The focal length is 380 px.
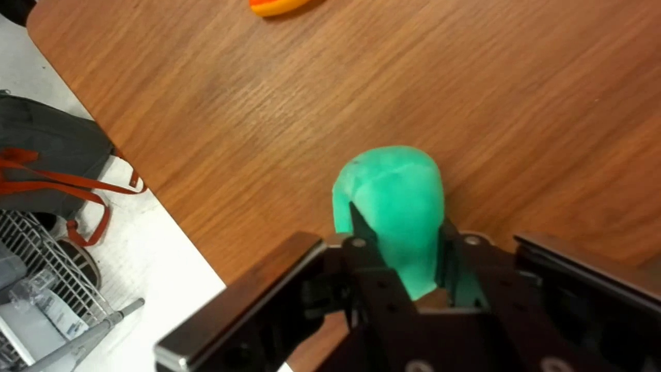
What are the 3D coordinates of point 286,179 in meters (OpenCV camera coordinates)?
(-0.026, -0.005, 0.223)

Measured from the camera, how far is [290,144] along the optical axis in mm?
219

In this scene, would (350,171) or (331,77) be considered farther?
(331,77)

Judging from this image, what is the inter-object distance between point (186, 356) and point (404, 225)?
0.302ft

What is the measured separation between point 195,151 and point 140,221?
37.43 inches

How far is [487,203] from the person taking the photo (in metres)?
0.203

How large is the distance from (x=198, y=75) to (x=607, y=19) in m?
0.215

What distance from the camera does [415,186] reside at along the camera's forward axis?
15.2 cm

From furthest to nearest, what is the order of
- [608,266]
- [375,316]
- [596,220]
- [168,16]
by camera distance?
[168,16] > [596,220] > [608,266] > [375,316]

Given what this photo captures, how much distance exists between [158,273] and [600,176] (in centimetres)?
111.0

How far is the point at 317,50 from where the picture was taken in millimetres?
209

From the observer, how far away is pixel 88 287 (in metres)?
1.017

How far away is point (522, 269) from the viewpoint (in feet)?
0.383

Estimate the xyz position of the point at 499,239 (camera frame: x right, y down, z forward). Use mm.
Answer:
(91, 28, 204)

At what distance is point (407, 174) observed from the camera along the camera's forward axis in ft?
0.507

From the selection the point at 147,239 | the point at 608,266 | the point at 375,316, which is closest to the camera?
the point at 375,316

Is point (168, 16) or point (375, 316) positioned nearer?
point (375, 316)

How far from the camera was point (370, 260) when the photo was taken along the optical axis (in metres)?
0.117

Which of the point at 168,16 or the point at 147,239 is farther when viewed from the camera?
the point at 147,239

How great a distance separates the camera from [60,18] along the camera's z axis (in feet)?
0.782

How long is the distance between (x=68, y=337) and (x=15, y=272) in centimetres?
22.0

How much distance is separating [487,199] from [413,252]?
78mm

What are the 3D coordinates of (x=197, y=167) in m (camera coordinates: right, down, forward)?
(-0.082, -0.012, 0.233)
